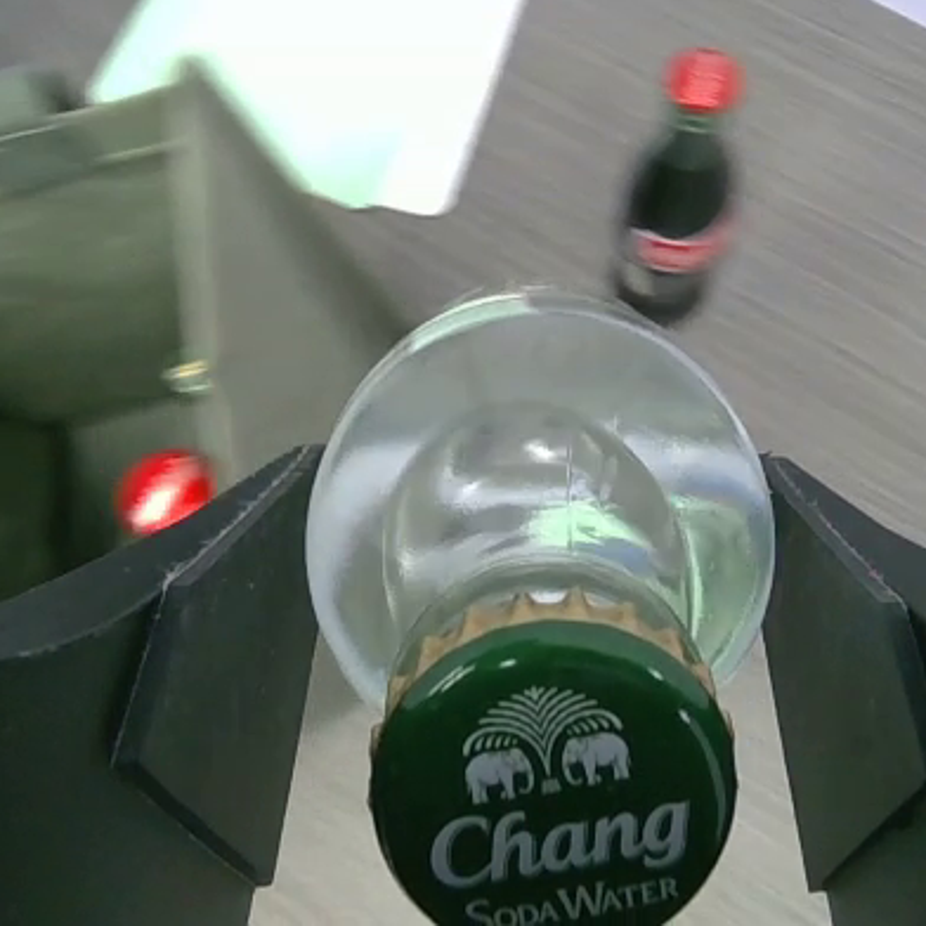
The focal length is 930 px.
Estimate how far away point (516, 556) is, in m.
0.09
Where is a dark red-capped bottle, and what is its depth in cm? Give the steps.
Pixel: (681, 204)
Edges: (634, 179), (732, 194)
Apparent size = sqrt((732 - 634)**2 + (194 - 179)**2) = 99 px
Actual size ~ 4.5 cm
Depth = focal length * actual size / apparent size = 930 * 4.5 / 99 = 42.3 cm
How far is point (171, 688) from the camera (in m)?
0.08
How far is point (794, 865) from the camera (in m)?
0.50
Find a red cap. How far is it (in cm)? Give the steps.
Pixel: (702, 74)
Edges: (669, 81), (738, 81)
Apparent size = 738 - 669 = 69 px
Actual size ~ 2.6 cm
Depth = focal length * actual size / apparent size = 930 * 2.6 / 69 = 35.0 cm
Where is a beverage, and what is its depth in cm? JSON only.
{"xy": [539, 530], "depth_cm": 9.6}
